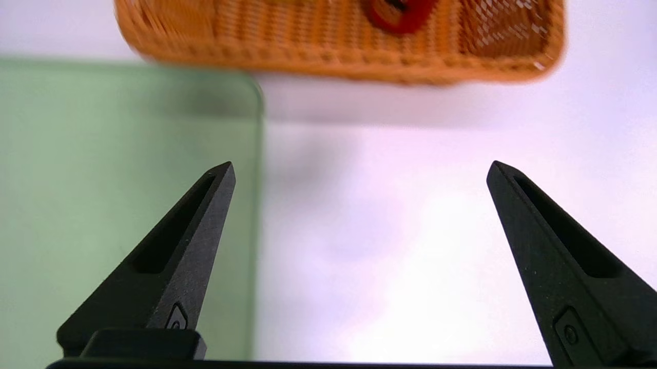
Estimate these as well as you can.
Can you tell how far pixel (256, 103) is from the camera? (Unit: cm) A rough figure will do. Digits only. Answer: 29
How far into the scene is pixel (434, 21), counting from the camera? (Unit: cm) A rough figure will do. Digits only. Answer: 30
how far away is pixel (13, 267) from the camera in this shot
(Unit: cm) A rough figure will do. Digits only. Answer: 25
does pixel (420, 137) exceed 71 cm in distance from the camera
Write 1 for yes and 0 for no. Answer: 0
If I'm looking through this camera, how far away is pixel (439, 326)? (Unit: cm) A rough figure will do. Digits only. Answer: 28
